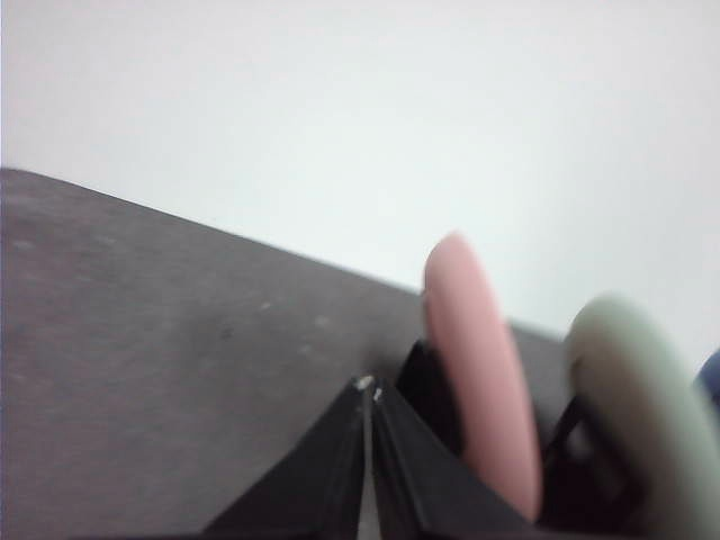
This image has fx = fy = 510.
- The green plate seen at (654, 417) should sit in the middle of the final image. Adding canvas is not allowed, only trimming: which side, right or left?
= left
- If this photo were flipped left to right, which half would the part of the green plate seen at (654, 417) appear in, right or left?
= left
